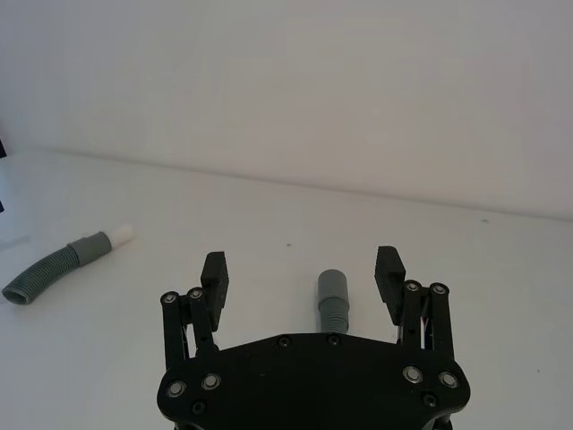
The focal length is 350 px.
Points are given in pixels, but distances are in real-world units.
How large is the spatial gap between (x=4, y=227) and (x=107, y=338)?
0.269 metres

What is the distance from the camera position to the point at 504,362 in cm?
28.3

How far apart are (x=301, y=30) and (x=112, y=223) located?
352 mm

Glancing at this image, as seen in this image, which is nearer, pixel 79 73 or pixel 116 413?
pixel 116 413

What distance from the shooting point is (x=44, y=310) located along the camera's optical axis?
329 mm

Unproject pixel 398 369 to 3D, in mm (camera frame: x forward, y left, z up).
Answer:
(107, -34, -47)

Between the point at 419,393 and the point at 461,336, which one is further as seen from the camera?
the point at 461,336

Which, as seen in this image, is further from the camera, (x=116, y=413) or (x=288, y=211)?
(x=288, y=211)

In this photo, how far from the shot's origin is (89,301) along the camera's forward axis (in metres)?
0.341

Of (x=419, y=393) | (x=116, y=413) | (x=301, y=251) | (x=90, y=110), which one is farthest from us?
(x=90, y=110)

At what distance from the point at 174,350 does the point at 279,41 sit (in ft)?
1.438

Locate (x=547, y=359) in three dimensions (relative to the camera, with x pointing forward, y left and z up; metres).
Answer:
(0.287, -0.214, -0.119)

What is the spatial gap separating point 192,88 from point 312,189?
237 mm

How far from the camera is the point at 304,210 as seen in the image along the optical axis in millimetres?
489

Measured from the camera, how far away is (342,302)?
0.301 meters

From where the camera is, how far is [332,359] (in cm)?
11.0

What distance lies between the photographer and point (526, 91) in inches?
16.77

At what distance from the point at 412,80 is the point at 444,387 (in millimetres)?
429

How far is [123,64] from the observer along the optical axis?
535mm

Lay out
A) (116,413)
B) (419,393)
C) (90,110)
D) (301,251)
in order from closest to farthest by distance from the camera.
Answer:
1. (419,393)
2. (116,413)
3. (301,251)
4. (90,110)

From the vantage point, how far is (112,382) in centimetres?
27.0

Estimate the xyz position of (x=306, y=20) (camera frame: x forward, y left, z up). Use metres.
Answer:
(0.444, -0.023, 0.248)

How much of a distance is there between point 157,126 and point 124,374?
1.366ft
